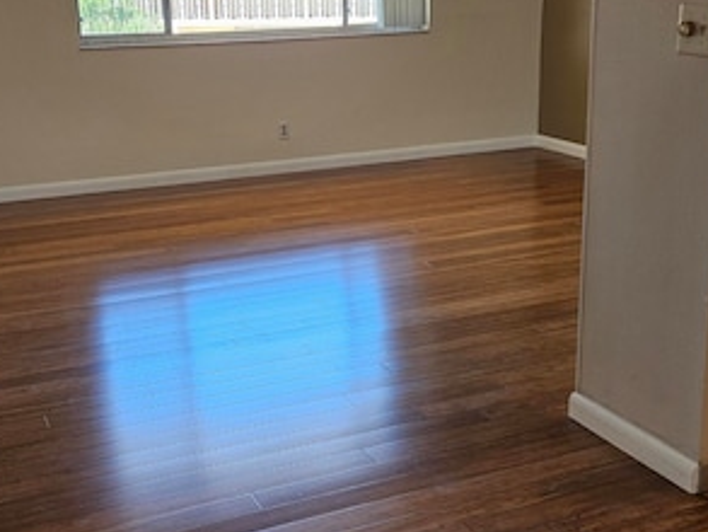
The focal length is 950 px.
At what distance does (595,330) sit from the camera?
2877 mm

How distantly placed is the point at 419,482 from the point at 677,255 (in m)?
0.94

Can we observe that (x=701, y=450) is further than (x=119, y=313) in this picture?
No

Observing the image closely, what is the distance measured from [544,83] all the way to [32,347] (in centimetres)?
477

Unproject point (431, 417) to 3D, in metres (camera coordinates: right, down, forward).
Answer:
(0.25, 0.48, 3.07)

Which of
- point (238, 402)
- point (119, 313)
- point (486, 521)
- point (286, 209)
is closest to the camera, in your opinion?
point (486, 521)

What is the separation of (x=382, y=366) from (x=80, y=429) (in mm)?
1072

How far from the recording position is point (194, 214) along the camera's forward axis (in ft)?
18.2

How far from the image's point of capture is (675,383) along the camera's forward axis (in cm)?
261

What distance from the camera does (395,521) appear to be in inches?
98.4

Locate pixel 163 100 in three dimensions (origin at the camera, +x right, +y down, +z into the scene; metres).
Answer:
(-1.24, -1.08, 6.11)

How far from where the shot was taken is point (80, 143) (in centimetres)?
598

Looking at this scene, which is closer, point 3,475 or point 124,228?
point 3,475

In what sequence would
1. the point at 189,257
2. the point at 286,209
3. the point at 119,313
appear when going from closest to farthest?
the point at 119,313 → the point at 189,257 → the point at 286,209

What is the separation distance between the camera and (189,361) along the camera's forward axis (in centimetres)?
353

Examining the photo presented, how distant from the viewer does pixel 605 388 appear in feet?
9.48

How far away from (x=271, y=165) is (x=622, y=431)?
411 centimetres

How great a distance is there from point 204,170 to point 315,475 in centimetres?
393

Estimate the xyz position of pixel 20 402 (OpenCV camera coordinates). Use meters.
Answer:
(-1.12, 0.45, 3.21)

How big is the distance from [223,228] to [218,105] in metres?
1.36

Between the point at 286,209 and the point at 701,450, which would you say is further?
the point at 286,209

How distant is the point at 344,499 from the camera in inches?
103

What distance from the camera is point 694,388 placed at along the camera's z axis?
2.55 m
